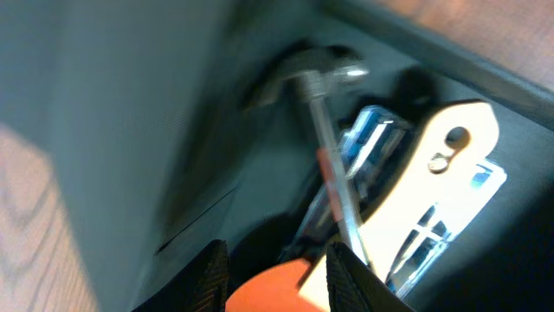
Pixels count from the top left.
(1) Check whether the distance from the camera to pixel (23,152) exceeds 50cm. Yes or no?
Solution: no
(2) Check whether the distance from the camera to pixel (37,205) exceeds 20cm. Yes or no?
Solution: yes
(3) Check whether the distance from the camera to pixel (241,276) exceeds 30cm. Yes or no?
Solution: no
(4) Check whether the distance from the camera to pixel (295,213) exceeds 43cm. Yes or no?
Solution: no
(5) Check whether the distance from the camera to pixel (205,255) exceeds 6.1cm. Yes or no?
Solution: yes
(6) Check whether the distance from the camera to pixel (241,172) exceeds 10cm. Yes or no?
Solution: yes
